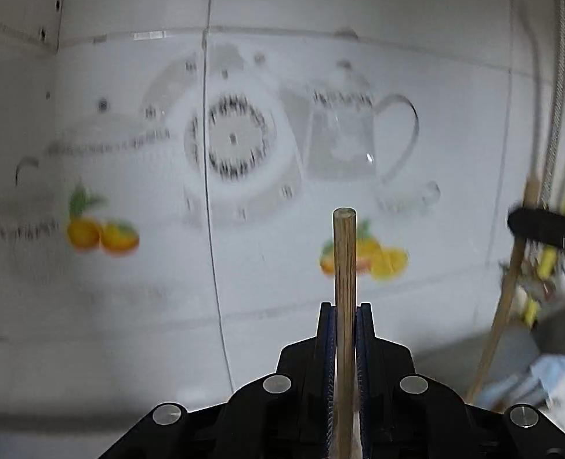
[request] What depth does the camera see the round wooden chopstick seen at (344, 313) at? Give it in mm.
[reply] about 112 mm
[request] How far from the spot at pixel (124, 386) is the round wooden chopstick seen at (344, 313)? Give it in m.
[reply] about 0.313 m
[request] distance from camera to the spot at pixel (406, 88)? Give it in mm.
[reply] about 299 mm
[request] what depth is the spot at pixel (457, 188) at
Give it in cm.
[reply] about 35.2 cm
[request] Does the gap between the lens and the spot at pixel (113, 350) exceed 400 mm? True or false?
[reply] false
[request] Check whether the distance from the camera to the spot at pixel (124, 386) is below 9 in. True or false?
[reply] false
